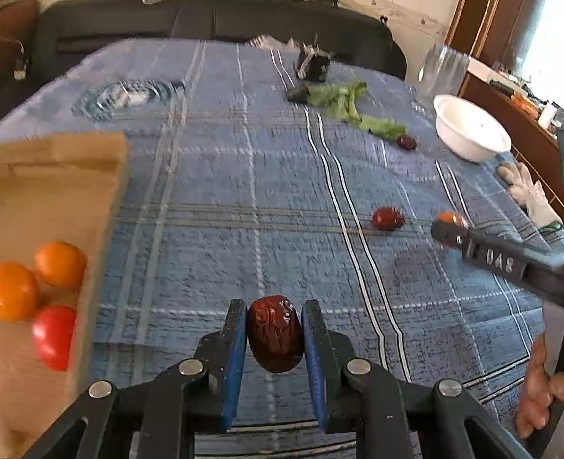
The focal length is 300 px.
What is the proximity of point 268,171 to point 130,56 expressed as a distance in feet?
1.35

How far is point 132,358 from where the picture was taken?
133 mm

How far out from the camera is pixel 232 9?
100.0cm

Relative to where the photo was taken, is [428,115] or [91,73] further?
[428,115]

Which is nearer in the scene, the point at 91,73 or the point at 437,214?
the point at 437,214

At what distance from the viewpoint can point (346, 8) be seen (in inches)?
44.97

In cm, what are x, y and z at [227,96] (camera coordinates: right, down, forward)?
(-7.0, -17.3, 36.2)

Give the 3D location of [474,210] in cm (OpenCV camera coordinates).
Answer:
(21.9, -2.2, 29.3)

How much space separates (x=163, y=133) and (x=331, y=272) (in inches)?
8.26

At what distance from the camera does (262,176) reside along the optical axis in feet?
0.84

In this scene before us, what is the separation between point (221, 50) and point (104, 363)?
1.909 ft

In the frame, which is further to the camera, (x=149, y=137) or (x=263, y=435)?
(x=149, y=137)

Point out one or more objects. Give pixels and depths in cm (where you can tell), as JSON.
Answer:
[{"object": "date", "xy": [274, 333], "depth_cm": 10.7}, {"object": "box", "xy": [99, 213]}]

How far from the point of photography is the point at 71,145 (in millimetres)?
193

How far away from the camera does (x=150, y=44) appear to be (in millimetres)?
488

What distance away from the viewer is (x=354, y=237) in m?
0.23

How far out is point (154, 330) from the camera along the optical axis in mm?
148

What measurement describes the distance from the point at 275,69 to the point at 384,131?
24.3 cm
